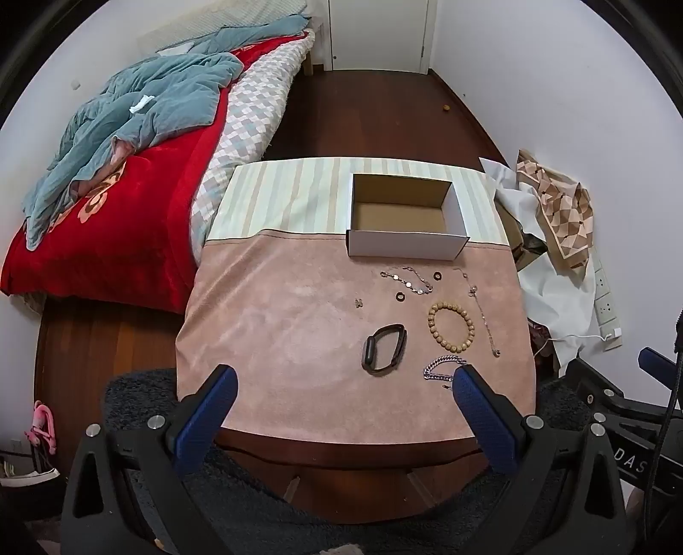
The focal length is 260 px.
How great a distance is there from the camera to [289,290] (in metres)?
0.396

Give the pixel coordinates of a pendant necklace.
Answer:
[483,313]

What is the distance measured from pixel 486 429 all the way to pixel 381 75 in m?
2.482

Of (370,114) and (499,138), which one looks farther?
(370,114)

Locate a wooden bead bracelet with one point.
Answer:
(450, 327)

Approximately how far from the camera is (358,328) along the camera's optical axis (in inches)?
14.63

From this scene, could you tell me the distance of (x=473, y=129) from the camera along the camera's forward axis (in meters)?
1.310

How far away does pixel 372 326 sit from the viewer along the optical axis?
37.3cm

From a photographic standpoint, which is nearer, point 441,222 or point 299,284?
point 299,284

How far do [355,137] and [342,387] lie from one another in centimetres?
131.7

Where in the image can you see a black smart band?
(383,349)

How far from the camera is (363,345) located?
0.361 m

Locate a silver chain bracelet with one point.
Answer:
[442,369]

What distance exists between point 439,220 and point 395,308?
0.631ft

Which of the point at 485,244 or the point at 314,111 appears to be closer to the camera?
the point at 485,244

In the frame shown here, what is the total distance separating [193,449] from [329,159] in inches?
22.28

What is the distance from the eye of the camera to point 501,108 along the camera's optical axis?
96.1 centimetres

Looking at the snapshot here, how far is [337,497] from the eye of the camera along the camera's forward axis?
630 millimetres

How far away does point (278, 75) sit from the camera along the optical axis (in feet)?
2.519

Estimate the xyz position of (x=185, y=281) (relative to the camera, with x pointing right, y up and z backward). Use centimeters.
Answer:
(-34.4, 1.8, -49.4)

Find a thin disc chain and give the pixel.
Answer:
(408, 279)

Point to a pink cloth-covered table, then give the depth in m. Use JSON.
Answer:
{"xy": [299, 325], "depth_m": 0.374}

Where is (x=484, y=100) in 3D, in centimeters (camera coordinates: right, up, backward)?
(84.3, 113.0, -108.9)
